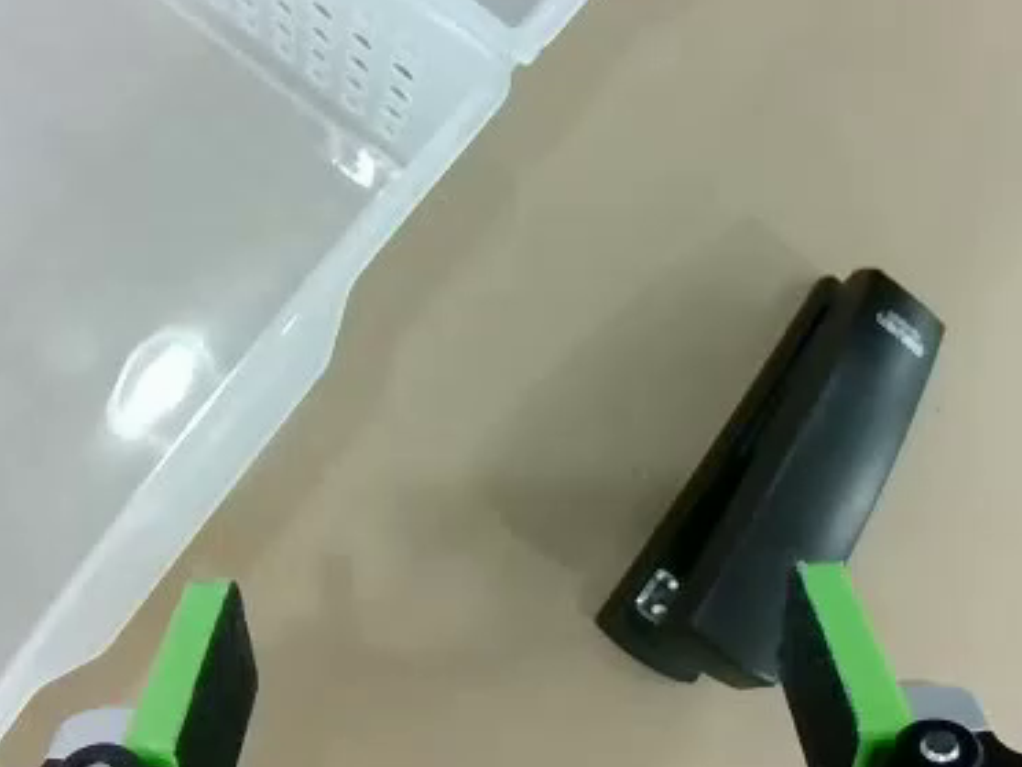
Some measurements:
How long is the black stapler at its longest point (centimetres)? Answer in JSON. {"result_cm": 11.9}
